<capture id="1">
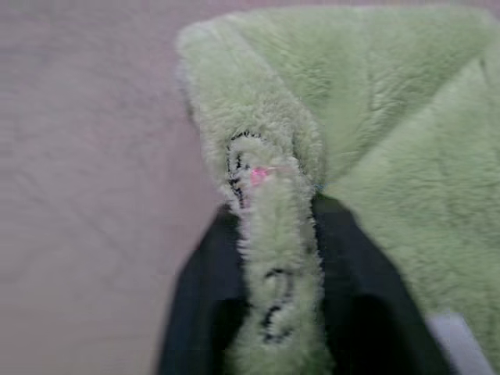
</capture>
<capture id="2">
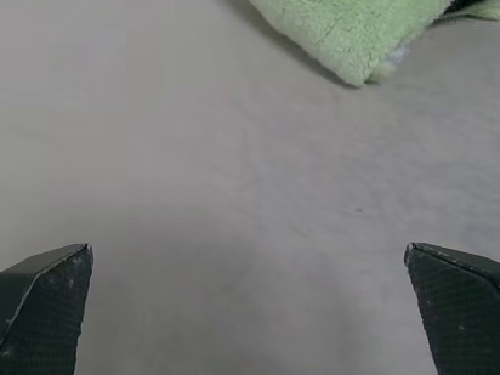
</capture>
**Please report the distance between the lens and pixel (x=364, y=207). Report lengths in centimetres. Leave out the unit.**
18.1

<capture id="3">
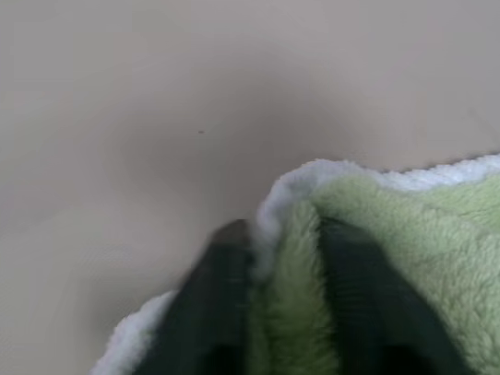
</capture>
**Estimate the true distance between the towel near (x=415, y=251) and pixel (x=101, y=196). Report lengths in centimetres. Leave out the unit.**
8.3

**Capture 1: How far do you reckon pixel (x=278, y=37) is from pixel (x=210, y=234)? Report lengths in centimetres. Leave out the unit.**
6.8

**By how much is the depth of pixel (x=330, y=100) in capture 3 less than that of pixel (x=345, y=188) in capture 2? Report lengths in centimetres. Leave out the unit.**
6.8

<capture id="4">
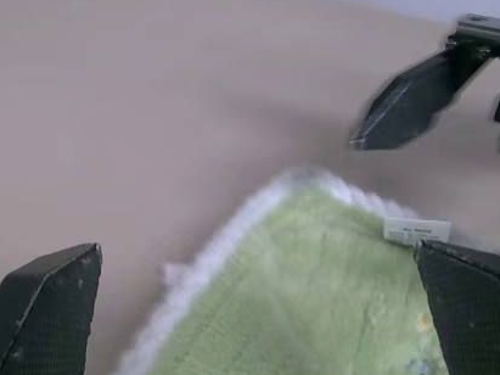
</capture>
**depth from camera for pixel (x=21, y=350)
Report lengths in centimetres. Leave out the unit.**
6.1

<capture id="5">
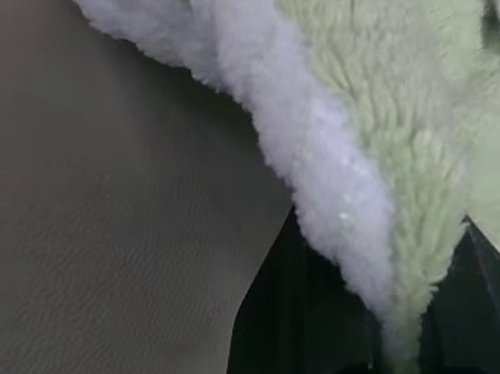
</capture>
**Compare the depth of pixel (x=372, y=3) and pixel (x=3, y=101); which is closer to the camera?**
pixel (x=372, y=3)

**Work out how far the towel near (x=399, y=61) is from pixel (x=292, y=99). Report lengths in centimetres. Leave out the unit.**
1.5

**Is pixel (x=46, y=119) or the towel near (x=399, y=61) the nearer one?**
towel near (x=399, y=61)

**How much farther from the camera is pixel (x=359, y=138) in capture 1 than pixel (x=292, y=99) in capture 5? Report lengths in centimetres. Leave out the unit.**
3.3

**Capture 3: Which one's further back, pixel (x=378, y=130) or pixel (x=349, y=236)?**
pixel (x=378, y=130)

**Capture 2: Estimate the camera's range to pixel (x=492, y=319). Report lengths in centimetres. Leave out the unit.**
7.5

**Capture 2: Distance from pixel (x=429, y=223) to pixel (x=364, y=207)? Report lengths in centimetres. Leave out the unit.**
2.4

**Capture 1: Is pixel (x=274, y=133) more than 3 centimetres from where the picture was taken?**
yep

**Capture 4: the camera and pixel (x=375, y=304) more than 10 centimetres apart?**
yep

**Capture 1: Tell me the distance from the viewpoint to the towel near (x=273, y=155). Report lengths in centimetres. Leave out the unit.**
7.2

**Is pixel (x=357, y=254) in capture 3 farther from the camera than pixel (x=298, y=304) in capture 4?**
nope

